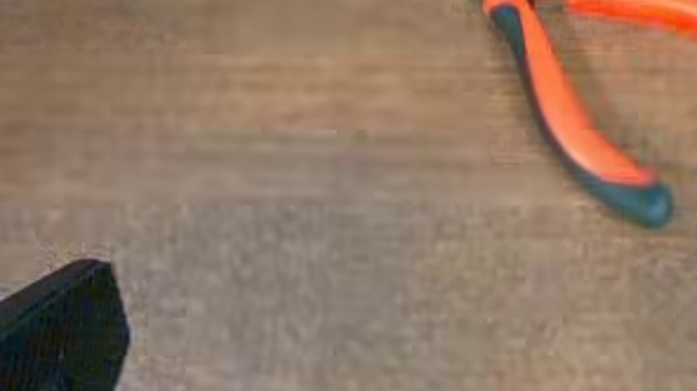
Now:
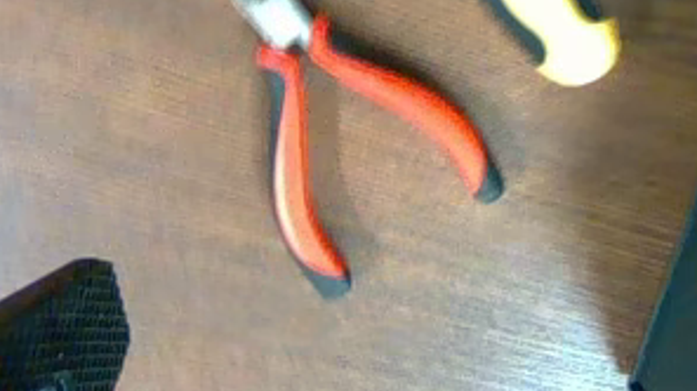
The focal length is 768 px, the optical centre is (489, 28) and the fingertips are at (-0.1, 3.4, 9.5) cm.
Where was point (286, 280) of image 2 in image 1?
[596, 240]
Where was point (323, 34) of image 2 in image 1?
out of view
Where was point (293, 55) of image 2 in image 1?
out of view
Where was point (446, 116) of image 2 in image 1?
out of view
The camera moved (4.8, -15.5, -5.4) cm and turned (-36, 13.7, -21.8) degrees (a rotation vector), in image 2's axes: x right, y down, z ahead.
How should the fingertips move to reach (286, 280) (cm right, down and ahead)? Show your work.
Same point in image 1: (596, 240)
Lens distortion: small
With the camera's turn undone = (596, 240) rotated by (36, -13.7, 21.8) degrees = (417, -261)
Shift in y = -261 - 280 = -541 px
Pixels from centre = -261 - 28 = -289 px
Depth = (focal length * move down - pixels from centre * move ahead) / shift = (768 * (-15.5) - (-289) * (-5.4)) / (-541) = (-11904 - 1560.6) / (-541) = -13464.6 / (-541) = 24.9 cm
Right of the camera = (x - centre x) * depth / focal length = (286 - 489) * 24.9 / 768 = -6.6 cm
Down from the camera = (y - centre y) * depth / focal length = (280 - 28) * 24.9 / 768 = 8.2 cm
From the fingertips = (right, down, depth) - fingertips = (-6.6, 8.2, 24.9) - (-0.1, 3.4, 9.5) = (-6.5, 4.8, 15.4) cm
Between the fingers? no
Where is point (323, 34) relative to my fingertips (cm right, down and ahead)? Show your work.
Same point in image 1: out of view, so can't triangulate
Depth ≈ 23.3 cm
Right of the camera = (x - centre x) * depth / focal length = (323 - 489) * 23.3 / 768 = -5.0 cm
Down from the camera = (y - centre y) * depth / focal length = (34 - 28) * 23.3 / 768 = 0.2 cm
From the fingertips = (right, down, depth) - fingertips = (-5.0, 0.2, 23.3) - (-0.1, 3.4, 9.5) = (-4.9, -3.2, 13.8) cm
Between the fingers? no
